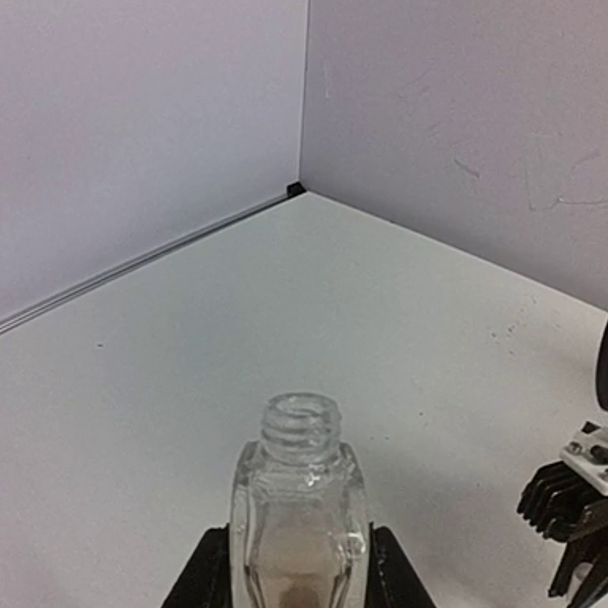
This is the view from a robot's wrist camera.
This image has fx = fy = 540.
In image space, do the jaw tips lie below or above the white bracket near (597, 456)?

below

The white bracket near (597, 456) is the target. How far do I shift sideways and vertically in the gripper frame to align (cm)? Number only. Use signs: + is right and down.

13.9, 8.6

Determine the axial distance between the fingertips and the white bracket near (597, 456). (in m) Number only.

0.100

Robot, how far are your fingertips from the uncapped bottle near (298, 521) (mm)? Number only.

19

